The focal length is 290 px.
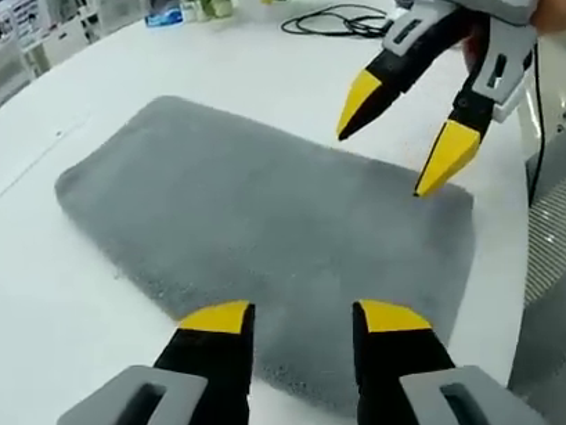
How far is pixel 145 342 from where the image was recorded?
17.0cm

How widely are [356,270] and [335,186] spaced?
0.08 metres

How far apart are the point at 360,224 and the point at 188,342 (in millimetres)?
162

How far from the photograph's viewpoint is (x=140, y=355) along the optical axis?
164mm

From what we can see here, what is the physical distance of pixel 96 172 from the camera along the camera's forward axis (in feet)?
0.94

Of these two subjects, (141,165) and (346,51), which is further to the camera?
(346,51)

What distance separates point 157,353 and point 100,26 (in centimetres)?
282.3

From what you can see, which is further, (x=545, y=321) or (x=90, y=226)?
(x=90, y=226)

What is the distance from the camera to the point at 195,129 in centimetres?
31.4

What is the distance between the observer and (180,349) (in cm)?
7.9

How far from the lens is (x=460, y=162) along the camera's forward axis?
143mm

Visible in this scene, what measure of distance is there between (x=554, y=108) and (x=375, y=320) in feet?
9.52

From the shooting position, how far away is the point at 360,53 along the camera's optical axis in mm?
420

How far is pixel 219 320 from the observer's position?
3.83 inches

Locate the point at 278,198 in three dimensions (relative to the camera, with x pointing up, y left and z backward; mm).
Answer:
(11, 3, -239)

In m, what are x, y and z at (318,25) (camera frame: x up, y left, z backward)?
(0.397, -0.069, -0.534)

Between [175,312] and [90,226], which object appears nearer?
[175,312]

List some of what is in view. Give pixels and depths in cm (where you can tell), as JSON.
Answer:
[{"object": "grey towel", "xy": [270, 222], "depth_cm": 22.5}, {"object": "white table", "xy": [7, 291]}]
